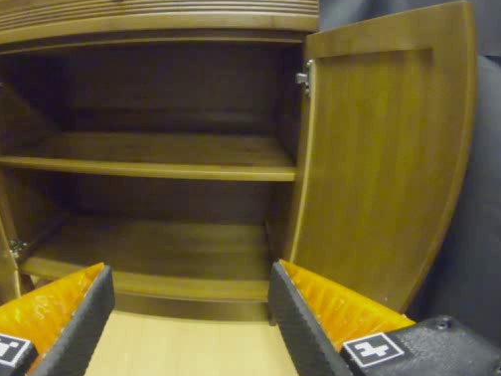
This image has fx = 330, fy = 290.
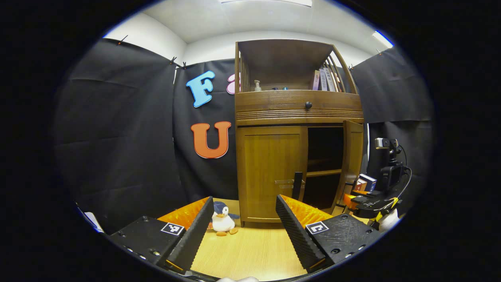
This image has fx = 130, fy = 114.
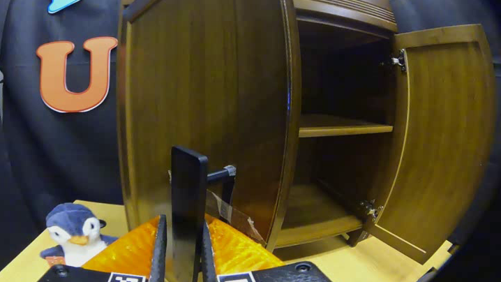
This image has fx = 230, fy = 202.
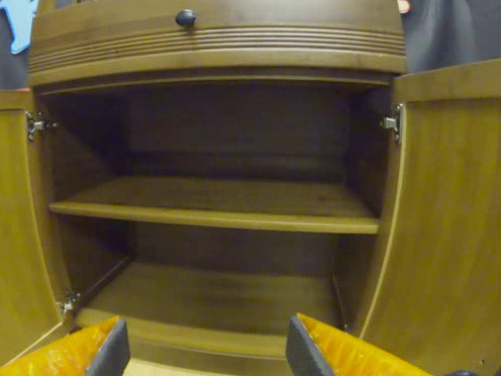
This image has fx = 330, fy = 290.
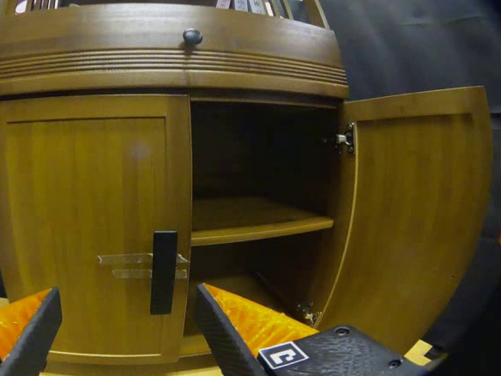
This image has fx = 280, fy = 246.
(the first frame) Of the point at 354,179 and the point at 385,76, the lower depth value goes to the point at 385,76.
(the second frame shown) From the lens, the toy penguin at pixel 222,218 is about twenty inches away.
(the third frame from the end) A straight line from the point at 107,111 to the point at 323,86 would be twenty-seven inches long.
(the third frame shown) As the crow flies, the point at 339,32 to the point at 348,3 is three inches.
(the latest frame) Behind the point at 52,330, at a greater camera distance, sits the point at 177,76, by five inches.
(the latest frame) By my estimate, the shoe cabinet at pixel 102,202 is eight inches from the camera.
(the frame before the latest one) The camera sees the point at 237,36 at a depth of fifteen inches.
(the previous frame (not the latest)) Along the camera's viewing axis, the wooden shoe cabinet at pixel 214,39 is fifteen inches out.
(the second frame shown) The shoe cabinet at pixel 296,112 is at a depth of seventeen inches.
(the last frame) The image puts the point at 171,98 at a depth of nine inches.
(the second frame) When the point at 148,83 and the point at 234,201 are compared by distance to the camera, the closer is the point at 148,83.
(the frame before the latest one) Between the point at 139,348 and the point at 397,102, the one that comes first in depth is the point at 397,102.
